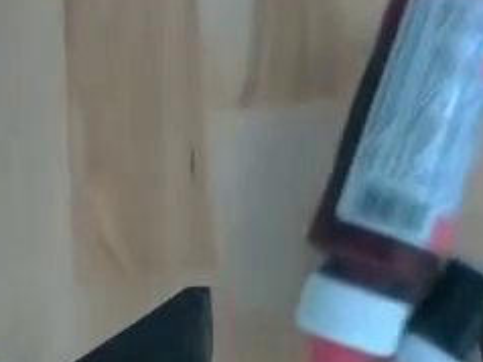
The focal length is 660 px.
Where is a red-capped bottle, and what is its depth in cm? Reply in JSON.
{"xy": [419, 110], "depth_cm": 16.2}
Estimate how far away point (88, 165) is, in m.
0.202
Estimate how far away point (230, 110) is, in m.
0.200
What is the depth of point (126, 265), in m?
0.197
